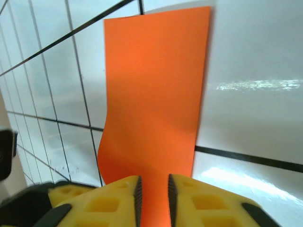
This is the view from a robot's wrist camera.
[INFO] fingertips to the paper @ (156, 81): 66 mm
